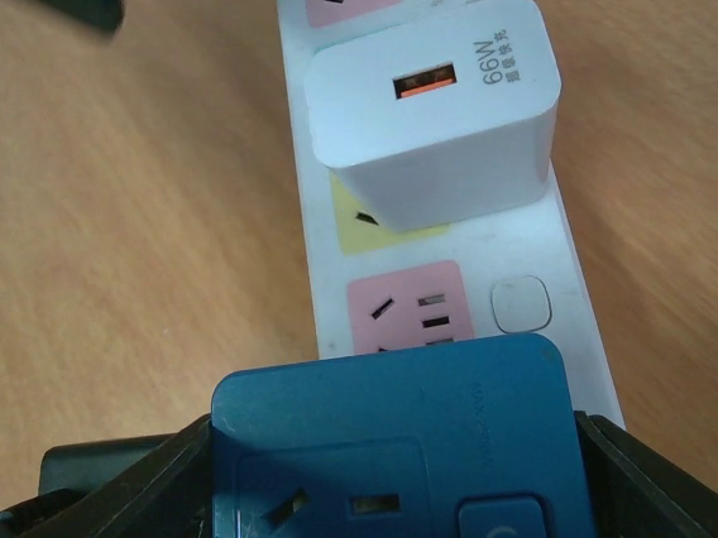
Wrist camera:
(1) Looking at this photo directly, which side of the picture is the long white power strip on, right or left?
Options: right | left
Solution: right
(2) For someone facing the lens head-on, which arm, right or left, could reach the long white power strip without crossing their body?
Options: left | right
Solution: left
